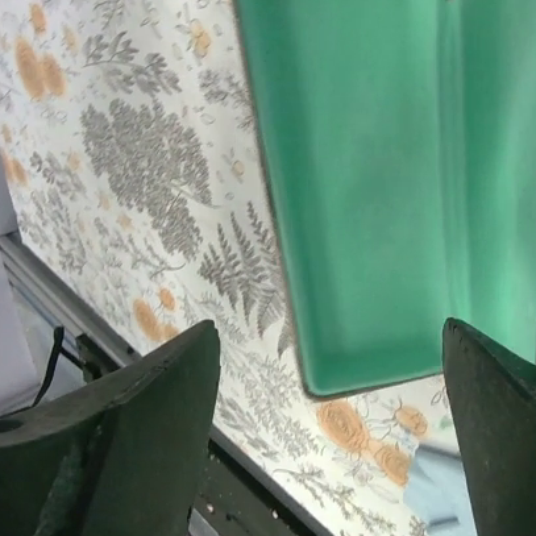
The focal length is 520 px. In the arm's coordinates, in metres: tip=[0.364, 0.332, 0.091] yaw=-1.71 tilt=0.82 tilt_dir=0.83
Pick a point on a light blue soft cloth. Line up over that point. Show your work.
Light blue soft cloth: at (436, 490)
Going straight down, the gripper lands at: (448, 258)
Offset right in the image ≈ -0.003 m
Offset up in the image ≈ -0.143 m
Image right, in the arm's axes = (cos(yaw), sin(yaw)) = (cos(-1.71), sin(-1.71)) = (-0.139, -0.990)
Image up, in the arm's axes = (-sin(yaw), cos(yaw)) = (0.990, -0.139)
Move = offset right * image right + offset up * image up = -0.003 * (-0.139, -0.990) + (-0.143) * (0.990, -0.139) = (-0.141, 0.023) m
Goal = tip + move = (0.364, 0.332) + (-0.141, 0.023) = (0.223, 0.355) m
Distance to move = sqrt((-0.141)^2 + 0.023^2) = 0.143 m
Lined up before moving (within 0.02 m)? 0.143 >= 0.02, so no
